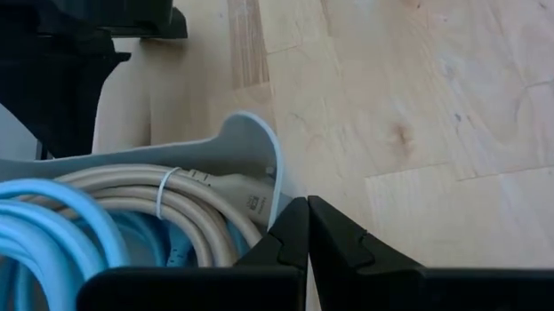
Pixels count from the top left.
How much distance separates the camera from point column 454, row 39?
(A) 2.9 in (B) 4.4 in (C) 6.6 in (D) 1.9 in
C
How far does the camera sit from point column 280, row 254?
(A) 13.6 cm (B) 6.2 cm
B
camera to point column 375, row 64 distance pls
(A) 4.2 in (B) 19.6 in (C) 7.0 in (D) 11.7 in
C
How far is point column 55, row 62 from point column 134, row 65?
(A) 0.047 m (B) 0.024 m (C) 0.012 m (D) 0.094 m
D
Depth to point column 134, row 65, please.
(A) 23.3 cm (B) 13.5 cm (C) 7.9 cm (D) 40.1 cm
A
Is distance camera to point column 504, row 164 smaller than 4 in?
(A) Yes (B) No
B
